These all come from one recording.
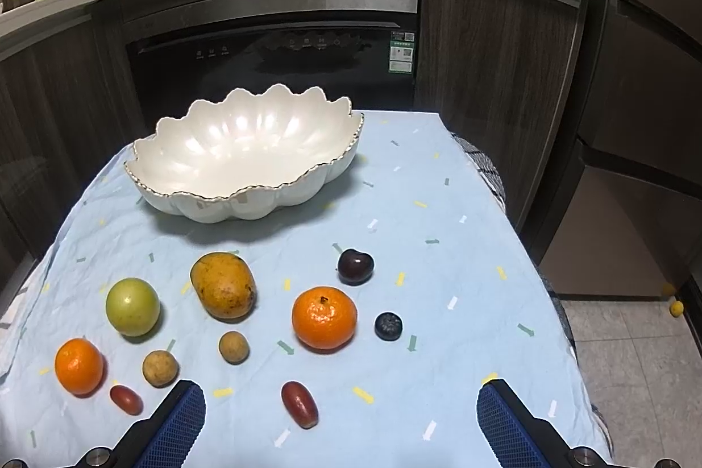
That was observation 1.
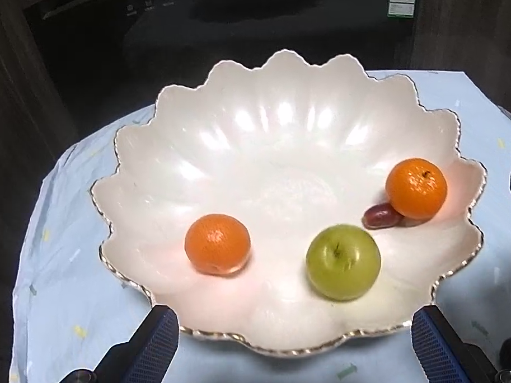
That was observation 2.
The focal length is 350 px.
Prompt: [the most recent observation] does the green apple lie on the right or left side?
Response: right

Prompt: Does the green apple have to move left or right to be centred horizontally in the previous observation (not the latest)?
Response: right

